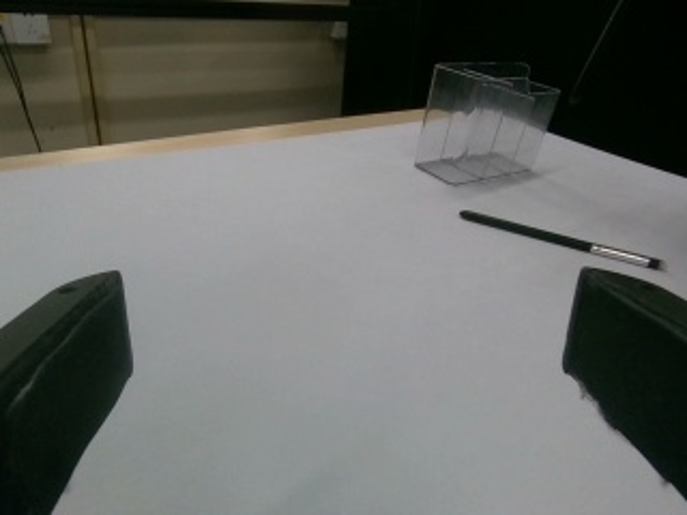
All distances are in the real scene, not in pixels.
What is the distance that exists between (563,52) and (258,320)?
0.997m

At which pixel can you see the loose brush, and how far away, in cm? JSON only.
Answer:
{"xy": [557, 237], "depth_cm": 38.3}

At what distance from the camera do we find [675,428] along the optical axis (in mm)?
73

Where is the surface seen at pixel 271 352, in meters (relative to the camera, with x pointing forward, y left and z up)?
(0.236, 0.037, -0.049)

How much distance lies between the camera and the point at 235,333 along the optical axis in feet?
0.800

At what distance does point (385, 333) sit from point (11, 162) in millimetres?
417

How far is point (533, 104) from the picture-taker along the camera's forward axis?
0.461 meters

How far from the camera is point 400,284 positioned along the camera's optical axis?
30.6 cm

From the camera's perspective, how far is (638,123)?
2.946ft

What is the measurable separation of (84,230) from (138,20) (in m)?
1.296

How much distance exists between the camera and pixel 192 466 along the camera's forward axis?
6.99 inches

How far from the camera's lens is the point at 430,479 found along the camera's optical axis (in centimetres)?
19.1

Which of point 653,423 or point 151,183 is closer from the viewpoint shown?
point 653,423

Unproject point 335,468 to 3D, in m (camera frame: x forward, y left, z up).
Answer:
(0.188, 0.003, -0.085)

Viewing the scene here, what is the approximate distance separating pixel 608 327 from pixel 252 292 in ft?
0.706

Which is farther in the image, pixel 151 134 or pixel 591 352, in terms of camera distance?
pixel 151 134

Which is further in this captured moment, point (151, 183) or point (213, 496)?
point (151, 183)

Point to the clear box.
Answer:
(486, 125)

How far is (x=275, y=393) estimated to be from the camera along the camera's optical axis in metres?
0.214
